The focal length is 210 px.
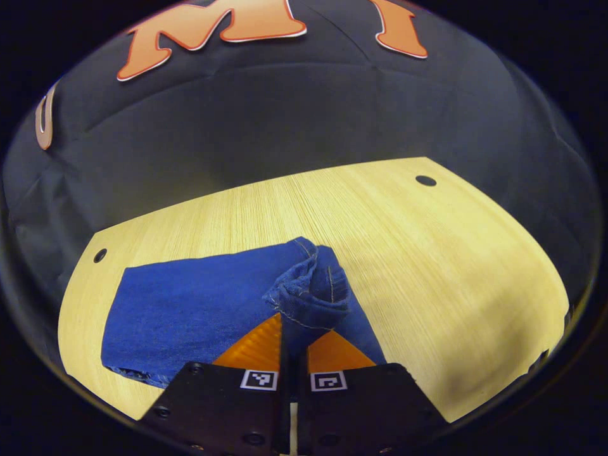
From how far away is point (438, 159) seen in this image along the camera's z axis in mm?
518

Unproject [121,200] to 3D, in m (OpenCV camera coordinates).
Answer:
(-0.480, -0.087, 0.370)

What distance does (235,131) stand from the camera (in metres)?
0.347

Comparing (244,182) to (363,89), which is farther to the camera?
(244,182)

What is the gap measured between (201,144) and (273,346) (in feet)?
1.379

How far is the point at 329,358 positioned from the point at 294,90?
16.96 inches

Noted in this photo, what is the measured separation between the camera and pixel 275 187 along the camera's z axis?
1.435 feet

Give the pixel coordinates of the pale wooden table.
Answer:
[446, 265]

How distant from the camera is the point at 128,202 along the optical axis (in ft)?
1.256

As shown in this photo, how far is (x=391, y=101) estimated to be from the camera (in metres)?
0.345

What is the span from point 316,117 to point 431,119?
0.328m

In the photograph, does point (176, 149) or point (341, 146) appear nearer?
point (176, 149)

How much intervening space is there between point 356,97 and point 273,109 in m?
0.178

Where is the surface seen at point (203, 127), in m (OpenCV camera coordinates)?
(-0.194, -0.227, 0.318)

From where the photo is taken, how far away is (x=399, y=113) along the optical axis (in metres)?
0.375

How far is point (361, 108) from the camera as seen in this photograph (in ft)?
1.176

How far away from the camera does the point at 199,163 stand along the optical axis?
1.248 feet

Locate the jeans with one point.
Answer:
[311,294]
